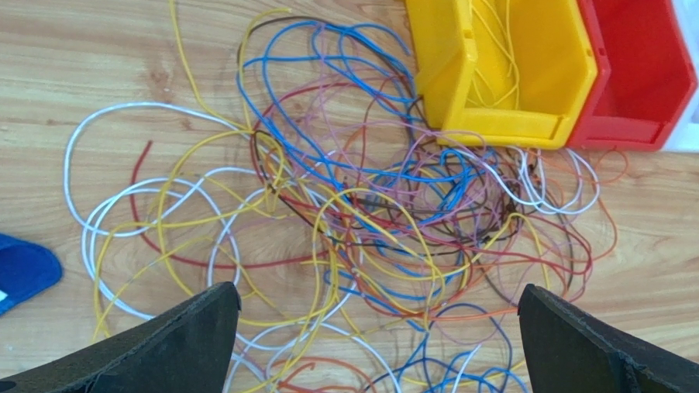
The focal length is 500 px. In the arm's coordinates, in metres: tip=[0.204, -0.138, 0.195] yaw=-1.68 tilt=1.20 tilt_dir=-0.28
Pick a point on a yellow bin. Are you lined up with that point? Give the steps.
Yellow bin: at (506, 57)
Spot straight below the gripper: (260, 344)
Gap right in the image ≈ 0.197 m
Gap up in the image ≈ 0.260 m
Image right, in the arm's axes = (cos(yaw), sin(yaw)) = (cos(-1.68), sin(-1.68)) = (-0.109, -0.994)
Image up, in the arm's axes = (-sin(yaw), cos(yaw)) = (0.994, -0.109)
Move = gap right * image right + gap up * image up = 0.197 * (-0.109, -0.994) + 0.260 * (0.994, -0.109) = (0.237, -0.224) m
Target = tip + move = (0.204, -0.138) + (0.237, -0.224) = (0.441, -0.362) m
Length of the move = sqrt(0.237^2 + (-0.224)^2) = 0.326 m
Lined up (within 0.02 m)? 0.326 >= 0.02, so no
